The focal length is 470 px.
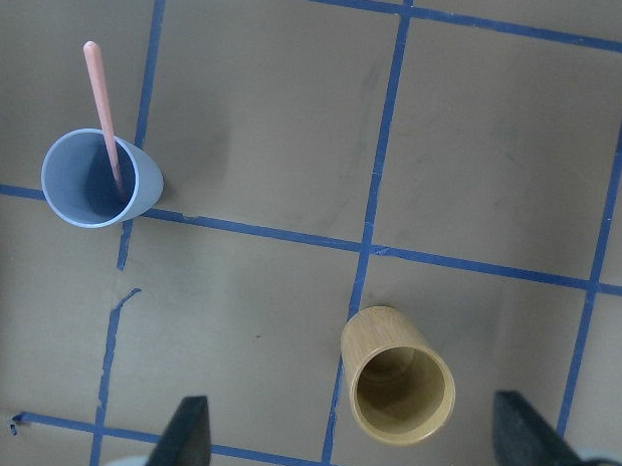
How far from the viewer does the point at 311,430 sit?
1.608 feet

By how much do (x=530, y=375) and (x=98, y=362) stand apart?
1.474 ft

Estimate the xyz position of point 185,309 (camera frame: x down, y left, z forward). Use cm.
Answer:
(8.0, 13.0, 48.4)

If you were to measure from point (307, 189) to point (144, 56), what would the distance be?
0.209 metres

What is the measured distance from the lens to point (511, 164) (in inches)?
18.32

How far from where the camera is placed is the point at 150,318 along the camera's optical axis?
486mm

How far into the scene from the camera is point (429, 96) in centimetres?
46.3

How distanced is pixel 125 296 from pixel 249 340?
0.137 metres

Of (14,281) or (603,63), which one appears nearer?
(603,63)

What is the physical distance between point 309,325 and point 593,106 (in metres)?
0.358

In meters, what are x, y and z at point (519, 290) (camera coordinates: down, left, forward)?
(0.059, -0.212, 0.475)

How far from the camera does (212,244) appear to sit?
0.479 m

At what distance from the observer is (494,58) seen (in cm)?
45.8

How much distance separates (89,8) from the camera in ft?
1.523

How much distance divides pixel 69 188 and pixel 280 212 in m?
0.192

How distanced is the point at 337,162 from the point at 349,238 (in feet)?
0.256

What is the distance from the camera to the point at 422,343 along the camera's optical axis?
0.364 m

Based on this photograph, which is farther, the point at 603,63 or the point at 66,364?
the point at 66,364

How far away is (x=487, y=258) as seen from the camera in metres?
0.473

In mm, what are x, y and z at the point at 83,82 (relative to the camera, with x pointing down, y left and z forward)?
(-151, 228, 470)
